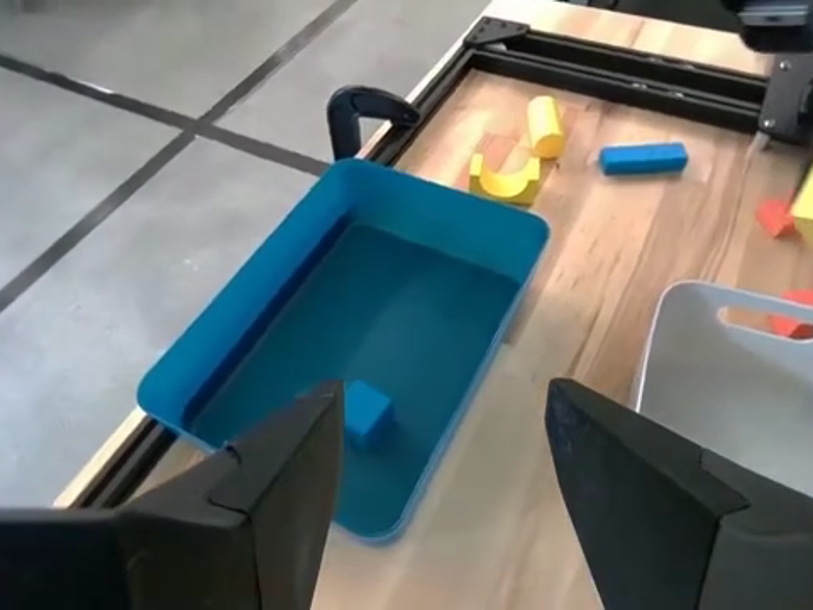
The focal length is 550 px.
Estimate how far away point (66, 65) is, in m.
2.335
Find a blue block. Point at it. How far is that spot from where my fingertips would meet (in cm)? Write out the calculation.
Where the fingertips would meet: at (456, 405), depth ≈ 11.0 cm
Blue block: at (365, 412), depth ≈ 35.5 cm
Forward = object depth - fingertip depth = 35.5 - 11.0 = 24.5 cm
Right of the fingertips ≈ -3.6 cm
Down from the fingertips ≈ 4.7 cm
Distance = sqrt(forward^2 + right^2 + down^2) = sqrt(24.5^2 + (-3.6)^2 + 4.7^2) = 25.2 cm
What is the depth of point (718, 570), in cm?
5.8
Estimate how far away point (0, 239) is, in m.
1.715
